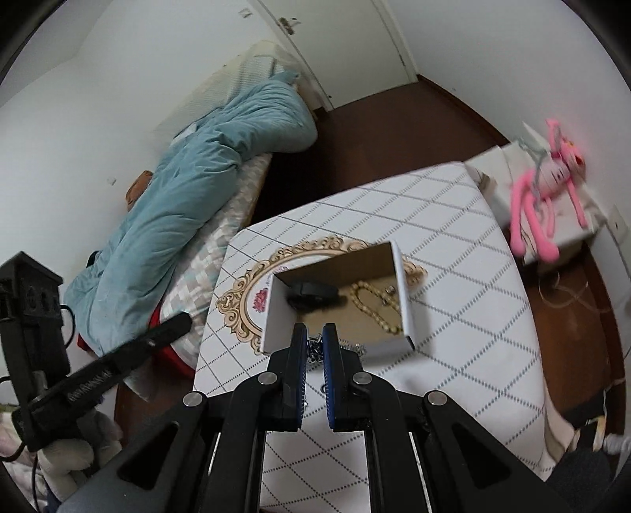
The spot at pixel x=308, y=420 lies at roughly 0.274 m from the camera.
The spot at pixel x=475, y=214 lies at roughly 0.306 m from the camera.
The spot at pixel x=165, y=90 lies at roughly 1.519 m from the camera.
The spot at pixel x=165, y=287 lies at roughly 0.536 m from the camera.
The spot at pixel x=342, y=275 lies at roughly 0.336 m from the camera.
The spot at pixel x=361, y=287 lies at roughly 0.341 m from the camera.
